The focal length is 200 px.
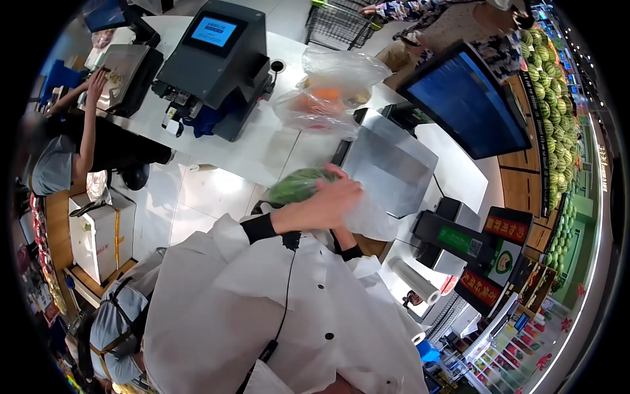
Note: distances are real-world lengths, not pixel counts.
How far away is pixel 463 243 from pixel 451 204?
303mm

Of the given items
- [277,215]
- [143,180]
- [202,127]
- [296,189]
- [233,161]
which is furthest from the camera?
[143,180]

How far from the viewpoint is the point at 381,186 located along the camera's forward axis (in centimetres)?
67.4

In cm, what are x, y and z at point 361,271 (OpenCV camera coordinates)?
(9.9, 16.1, 44.8)

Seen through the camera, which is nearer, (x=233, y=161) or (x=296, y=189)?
(x=296, y=189)

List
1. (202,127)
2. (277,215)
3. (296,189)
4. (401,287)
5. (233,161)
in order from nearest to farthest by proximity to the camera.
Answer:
(277,215)
(296,189)
(202,127)
(233,161)
(401,287)

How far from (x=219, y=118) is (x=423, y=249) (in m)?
1.059

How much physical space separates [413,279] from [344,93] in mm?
834

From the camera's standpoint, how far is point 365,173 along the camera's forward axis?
0.649 meters

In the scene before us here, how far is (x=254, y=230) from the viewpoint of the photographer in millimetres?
378

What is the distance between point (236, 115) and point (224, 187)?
90.9 centimetres

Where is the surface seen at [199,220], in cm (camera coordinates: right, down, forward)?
(-92.3, 13.7, 136.2)

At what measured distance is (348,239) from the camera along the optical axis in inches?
18.93

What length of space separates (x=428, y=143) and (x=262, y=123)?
29.96 inches

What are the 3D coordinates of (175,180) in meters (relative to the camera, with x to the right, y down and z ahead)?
(-1.132, -0.176, 1.299)

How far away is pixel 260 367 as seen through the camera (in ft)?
0.461

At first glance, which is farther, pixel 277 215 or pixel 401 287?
pixel 401 287

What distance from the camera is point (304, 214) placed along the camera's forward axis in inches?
15.42

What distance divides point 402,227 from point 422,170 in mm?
306

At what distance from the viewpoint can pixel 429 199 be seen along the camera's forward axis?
903 millimetres

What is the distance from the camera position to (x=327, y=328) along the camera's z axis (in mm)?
236

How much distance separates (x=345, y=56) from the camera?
44.5 centimetres
